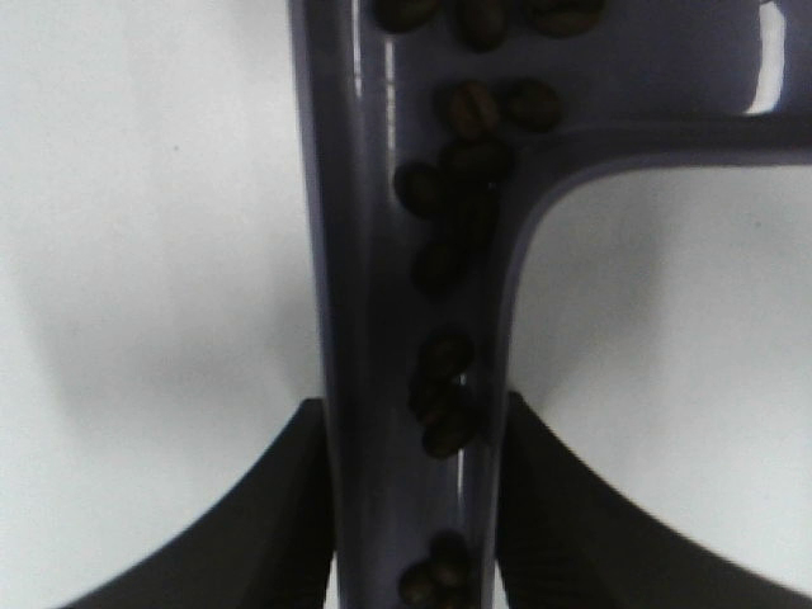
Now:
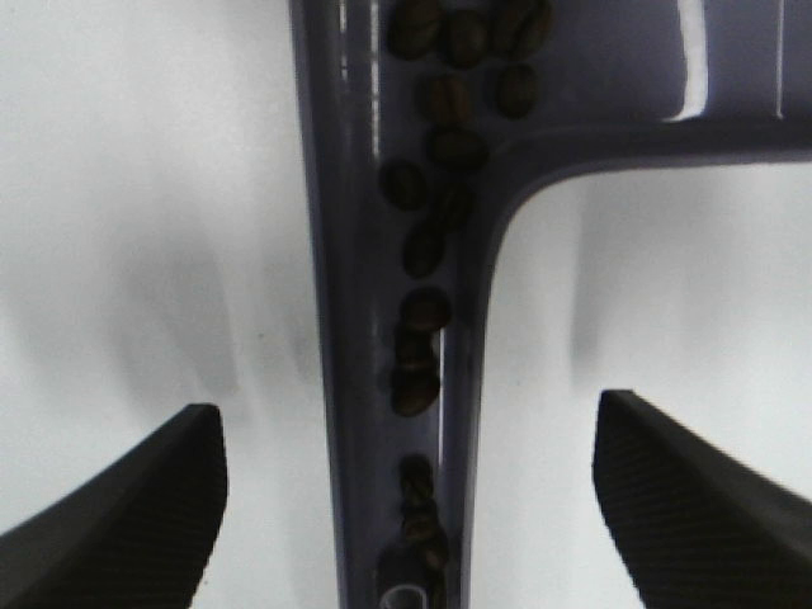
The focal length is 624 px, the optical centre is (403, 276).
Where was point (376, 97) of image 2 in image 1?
moved
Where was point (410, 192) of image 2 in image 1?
moved
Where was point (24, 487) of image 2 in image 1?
[205, 290]
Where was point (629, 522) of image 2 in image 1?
on the gripper
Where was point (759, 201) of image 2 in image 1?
out of view
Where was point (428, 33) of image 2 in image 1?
moved
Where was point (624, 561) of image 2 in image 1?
on the gripper
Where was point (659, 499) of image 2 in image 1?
on the gripper
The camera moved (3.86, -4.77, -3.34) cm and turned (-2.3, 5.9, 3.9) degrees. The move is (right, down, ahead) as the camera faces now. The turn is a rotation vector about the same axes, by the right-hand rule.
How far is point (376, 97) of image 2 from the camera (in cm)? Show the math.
Match in image 1: it moved, so can't triangulate
Depth ~ 11.2 cm
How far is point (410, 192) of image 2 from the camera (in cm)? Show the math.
Match in image 1: it moved, so can't triangulate
Depth ~ 11.5 cm
